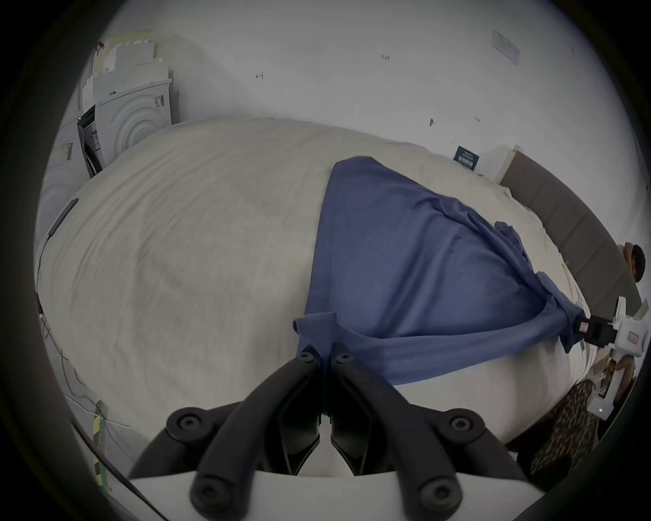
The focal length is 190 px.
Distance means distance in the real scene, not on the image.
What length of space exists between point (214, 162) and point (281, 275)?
351 millimetres

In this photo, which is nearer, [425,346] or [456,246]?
[425,346]

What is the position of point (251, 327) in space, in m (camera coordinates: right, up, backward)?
(-0.068, -0.060, -0.158)

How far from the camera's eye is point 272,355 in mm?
146

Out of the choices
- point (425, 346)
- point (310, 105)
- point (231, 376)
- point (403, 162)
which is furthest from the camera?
point (310, 105)

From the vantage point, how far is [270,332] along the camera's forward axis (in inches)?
6.28

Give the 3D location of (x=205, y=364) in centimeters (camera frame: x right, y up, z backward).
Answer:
(-10.2, -8.8, -12.7)

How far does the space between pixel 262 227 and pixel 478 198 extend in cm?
68.0

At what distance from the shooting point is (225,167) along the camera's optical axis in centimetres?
33.9

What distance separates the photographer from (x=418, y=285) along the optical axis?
0.210 m

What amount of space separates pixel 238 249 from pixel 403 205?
0.273 metres

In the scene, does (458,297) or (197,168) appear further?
(197,168)

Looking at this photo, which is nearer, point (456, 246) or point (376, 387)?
point (376, 387)

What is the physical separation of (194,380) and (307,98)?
118.7cm

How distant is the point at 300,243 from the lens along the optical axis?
0.763 feet

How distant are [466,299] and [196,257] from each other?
1.138 feet

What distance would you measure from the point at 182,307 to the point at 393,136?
3.849 ft

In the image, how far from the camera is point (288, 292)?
188 millimetres

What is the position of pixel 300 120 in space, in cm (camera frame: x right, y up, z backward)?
(-13.4, 72.8, -82.0)

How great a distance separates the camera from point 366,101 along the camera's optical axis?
0.774 metres

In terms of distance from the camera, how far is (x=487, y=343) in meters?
0.170

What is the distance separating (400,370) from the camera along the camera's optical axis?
150 mm

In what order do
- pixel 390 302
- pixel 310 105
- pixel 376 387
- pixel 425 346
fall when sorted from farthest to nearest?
pixel 310 105
pixel 390 302
pixel 425 346
pixel 376 387
